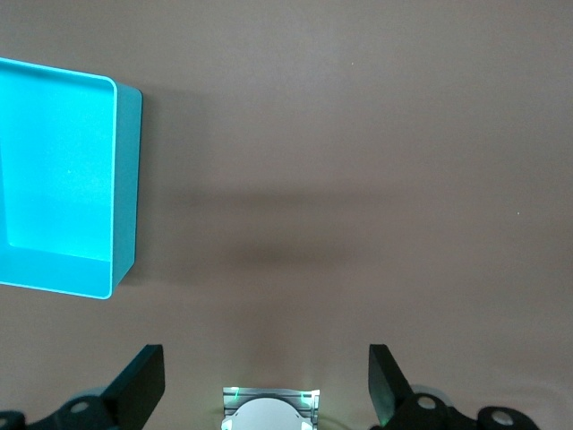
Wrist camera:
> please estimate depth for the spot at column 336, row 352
0.68 m
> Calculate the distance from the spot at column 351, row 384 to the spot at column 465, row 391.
0.23 m
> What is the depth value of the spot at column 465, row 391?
0.71 m
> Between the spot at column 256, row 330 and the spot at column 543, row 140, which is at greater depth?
The spot at column 256, row 330
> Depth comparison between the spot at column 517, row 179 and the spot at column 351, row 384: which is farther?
The spot at column 351, row 384
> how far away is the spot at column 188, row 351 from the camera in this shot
0.68 m
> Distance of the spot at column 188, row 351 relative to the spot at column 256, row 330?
0.15 m
